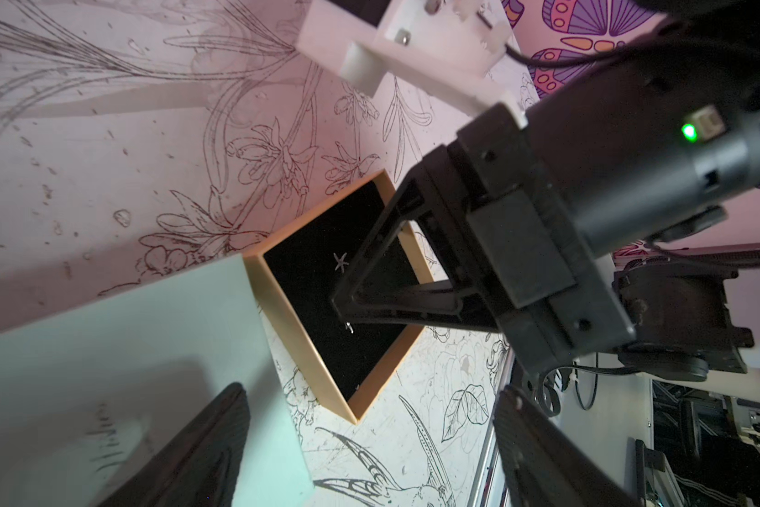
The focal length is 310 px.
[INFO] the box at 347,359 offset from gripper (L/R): 14 mm to the left
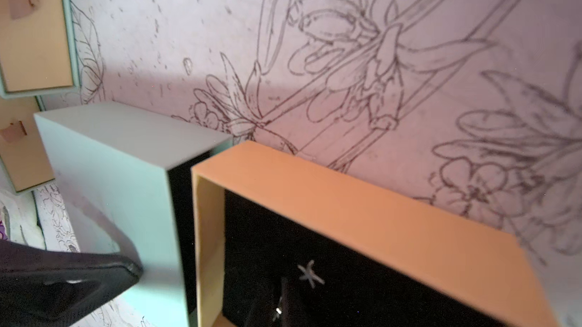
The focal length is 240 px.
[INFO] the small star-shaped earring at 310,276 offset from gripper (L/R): 11 mm to the right
